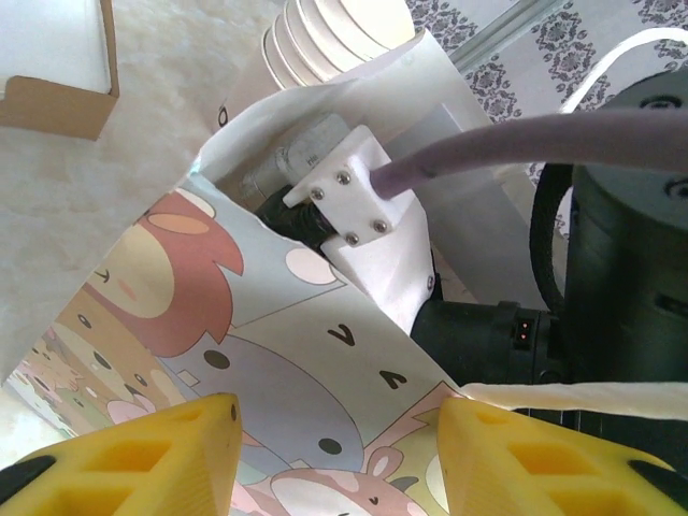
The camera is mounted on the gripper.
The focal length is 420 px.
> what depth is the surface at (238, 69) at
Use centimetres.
46.0
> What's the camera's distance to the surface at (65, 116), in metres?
0.294
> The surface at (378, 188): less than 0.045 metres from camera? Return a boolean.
false
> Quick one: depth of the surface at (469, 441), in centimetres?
7.4
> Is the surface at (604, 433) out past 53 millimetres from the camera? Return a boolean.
true
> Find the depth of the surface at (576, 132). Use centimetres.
5.9
